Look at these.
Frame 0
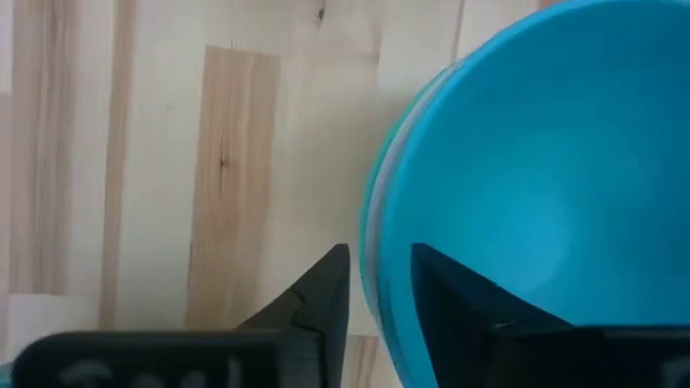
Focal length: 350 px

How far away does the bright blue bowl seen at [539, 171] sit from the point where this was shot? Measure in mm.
159 millimetres
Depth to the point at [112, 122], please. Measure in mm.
174 millimetres
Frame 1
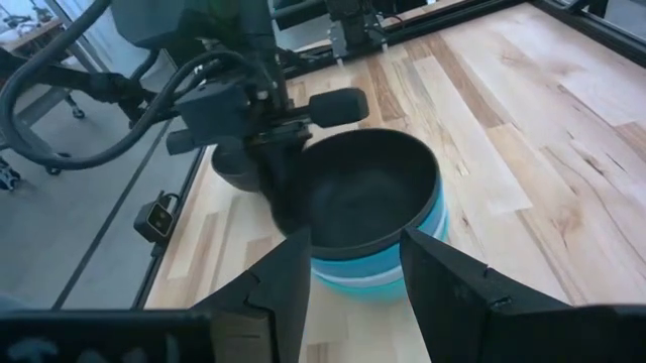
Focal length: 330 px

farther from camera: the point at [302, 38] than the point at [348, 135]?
yes
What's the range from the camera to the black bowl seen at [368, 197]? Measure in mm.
354 millimetres
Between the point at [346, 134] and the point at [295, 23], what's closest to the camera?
the point at [346, 134]
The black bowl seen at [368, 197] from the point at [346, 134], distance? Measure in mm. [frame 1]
72 millimetres
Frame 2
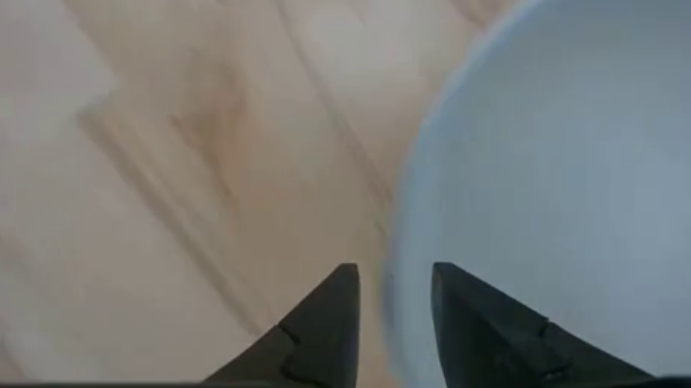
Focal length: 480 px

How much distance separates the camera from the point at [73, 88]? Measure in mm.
170 millimetres
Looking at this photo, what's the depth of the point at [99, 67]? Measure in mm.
169 millimetres
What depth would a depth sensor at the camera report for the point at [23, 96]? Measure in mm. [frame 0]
167 millimetres
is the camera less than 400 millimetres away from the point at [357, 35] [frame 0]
yes
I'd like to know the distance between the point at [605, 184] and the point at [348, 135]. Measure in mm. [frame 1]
280 millimetres
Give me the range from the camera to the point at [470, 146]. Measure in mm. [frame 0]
147 millimetres
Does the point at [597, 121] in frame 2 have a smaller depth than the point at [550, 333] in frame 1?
no
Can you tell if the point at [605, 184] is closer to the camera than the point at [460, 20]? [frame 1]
yes
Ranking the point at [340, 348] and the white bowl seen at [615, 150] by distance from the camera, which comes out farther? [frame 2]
the white bowl seen at [615, 150]
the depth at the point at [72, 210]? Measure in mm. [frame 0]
176 millimetres
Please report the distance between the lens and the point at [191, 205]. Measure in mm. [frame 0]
184 millimetres
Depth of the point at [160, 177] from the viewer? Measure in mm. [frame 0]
180 millimetres
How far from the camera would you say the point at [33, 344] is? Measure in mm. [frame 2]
179 millimetres
